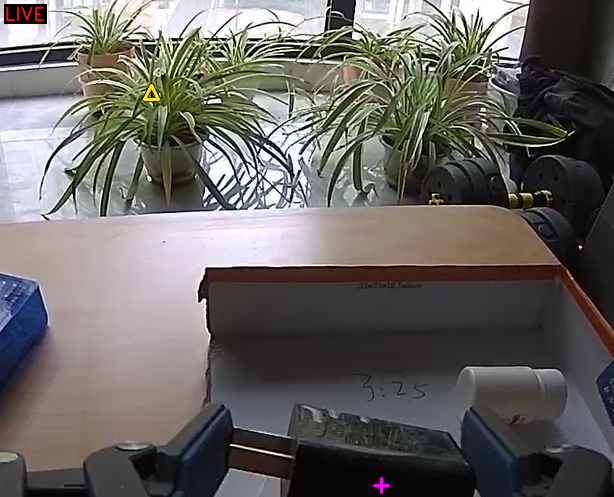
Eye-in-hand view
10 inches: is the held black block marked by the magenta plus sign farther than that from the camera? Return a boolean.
False
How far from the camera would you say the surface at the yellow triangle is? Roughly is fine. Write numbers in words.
Forty-six inches
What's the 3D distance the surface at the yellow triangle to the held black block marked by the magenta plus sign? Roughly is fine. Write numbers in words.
Forty-six inches
